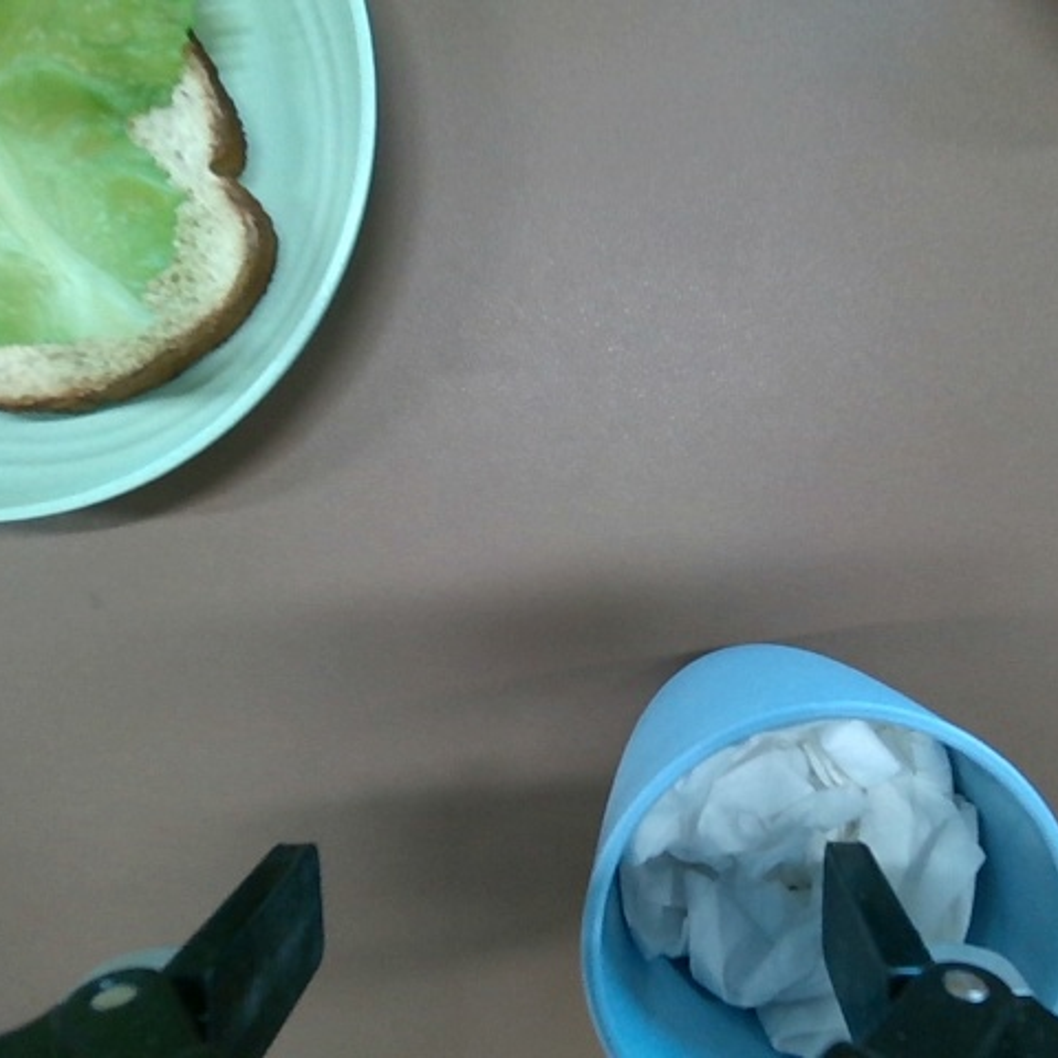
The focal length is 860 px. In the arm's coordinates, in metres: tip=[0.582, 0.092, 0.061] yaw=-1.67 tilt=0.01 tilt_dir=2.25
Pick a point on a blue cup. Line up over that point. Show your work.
Blue cup: pixel (1030, 920)
Going straight down, the gripper lands at: (592, 741)
Gap right in the image: about 0.079 m
Gap up in the image: about -0.003 m
Image right, in the arm's axes = (cos(yaw), sin(yaw)) = (cos(-1.67), sin(-1.67)) = (-0.099, -0.995)
Image up, in the arm's axes = (-sin(yaw), cos(yaw)) = (0.995, -0.099)
Move = gap right * image right + gap up * image up = 0.079 * (-0.099, -0.995) + (-0.003) * (0.995, -0.099) = (-0.011, -0.078) m
Target = tip + move = (0.582, 0.092) + (-0.011, -0.078) = (0.571, 0.014) m
Distance to move = sqrt((-0.011)^2 + (-0.078)^2) = 0.079 m
Lined up before the move (within 0.02 m)? 0.079 >= 0.02, so no
